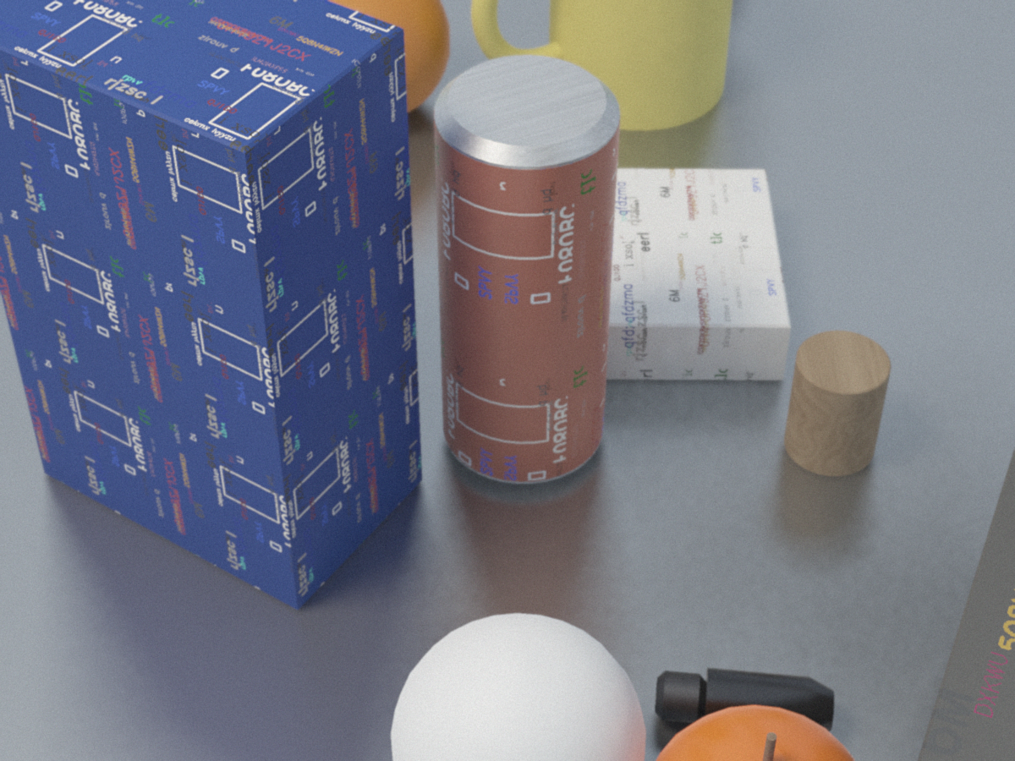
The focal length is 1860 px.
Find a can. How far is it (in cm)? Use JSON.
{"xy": [524, 264], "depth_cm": 53.3}
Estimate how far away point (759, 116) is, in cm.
75.1
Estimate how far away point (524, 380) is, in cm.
56.4
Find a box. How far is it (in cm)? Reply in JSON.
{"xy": [215, 270], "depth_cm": 48.0}
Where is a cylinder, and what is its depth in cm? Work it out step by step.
Pixel: (836, 402)
Opposite edges: (824, 474), (848, 331)
Size in pixels = √((848 - 824)² + (474 - 331)²) = 145 px
True size ≈ 4.7 cm
Depth = focal length · true size / size in pixels = 1860 · 4.7 / 145 = 60.3 cm
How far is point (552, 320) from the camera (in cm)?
54.9
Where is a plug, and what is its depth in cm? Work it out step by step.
Pixel: (739, 690)
Opposite edges: (655, 692), (833, 703)
Size in pixels = √((833 - 655)² + (703 - 692)²) = 178 px
True size ≈ 5.0 cm
Depth = focal length · true size / size in pixels = 1860 · 5.0 / 178 = 52.2 cm
